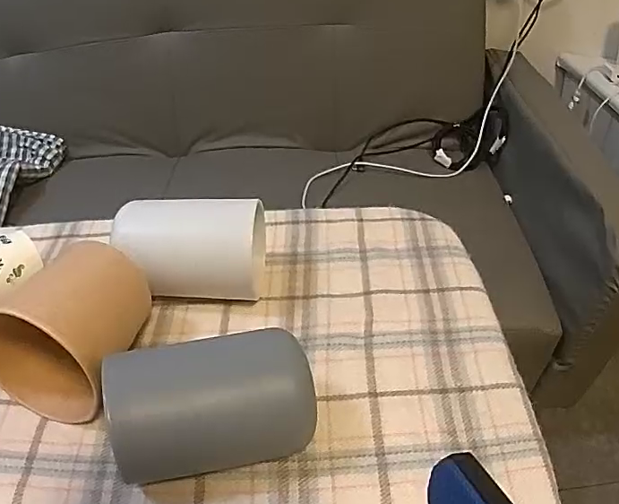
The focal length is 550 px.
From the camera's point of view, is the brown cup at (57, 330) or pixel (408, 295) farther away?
pixel (408, 295)
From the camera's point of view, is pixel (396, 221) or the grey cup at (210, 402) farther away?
pixel (396, 221)
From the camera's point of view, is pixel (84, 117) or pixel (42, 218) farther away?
pixel (84, 117)
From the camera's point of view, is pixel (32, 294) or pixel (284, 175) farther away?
pixel (284, 175)
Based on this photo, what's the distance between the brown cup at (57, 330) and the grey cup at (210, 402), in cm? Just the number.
9.0
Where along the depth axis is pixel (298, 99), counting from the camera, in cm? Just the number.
97.4
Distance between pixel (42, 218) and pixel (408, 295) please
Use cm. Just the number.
67.1
